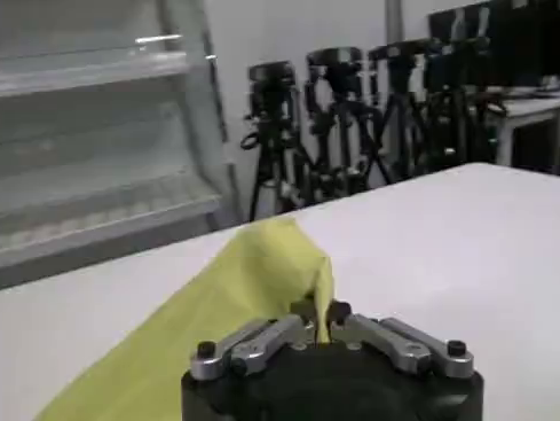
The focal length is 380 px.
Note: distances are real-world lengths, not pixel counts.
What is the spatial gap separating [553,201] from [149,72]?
0.890 metres

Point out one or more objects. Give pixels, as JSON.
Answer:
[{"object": "cloth", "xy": [237, 298]}]

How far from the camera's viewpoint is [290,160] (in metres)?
1.198

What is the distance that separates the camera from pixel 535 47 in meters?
1.448

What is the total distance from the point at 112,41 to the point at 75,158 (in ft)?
1.271

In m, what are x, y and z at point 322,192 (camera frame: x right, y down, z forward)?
(0.143, -0.061, 1.266)

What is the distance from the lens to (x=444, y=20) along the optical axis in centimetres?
177.0

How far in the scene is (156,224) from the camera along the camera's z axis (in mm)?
994

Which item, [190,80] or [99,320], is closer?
[99,320]

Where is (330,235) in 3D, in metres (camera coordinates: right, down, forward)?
(0.075, 0.038, 0.559)

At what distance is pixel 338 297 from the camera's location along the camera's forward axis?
40.4cm

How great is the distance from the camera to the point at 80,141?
3.970 feet

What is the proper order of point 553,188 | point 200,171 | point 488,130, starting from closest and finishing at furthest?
1. point 553,188
2. point 200,171
3. point 488,130

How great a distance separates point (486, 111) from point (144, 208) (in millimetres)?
1250

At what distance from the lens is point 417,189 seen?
0.690 meters

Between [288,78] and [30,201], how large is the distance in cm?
87.3

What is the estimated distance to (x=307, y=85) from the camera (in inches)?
47.95

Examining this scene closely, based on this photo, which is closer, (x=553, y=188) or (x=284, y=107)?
(x=553, y=188)
